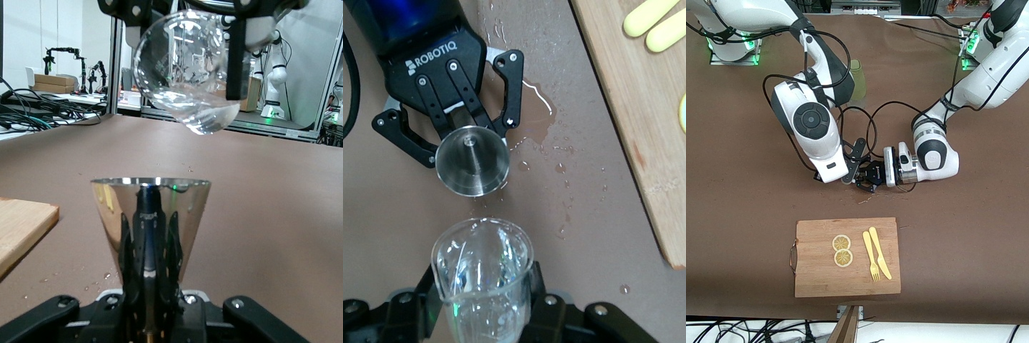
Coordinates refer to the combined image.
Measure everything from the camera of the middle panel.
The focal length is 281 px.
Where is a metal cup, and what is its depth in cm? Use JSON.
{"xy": [472, 161], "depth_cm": 16.8}
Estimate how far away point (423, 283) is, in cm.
13.1
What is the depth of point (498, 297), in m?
0.14
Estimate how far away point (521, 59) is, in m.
0.18
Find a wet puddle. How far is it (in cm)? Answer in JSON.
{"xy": [536, 119], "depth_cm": 29.9}
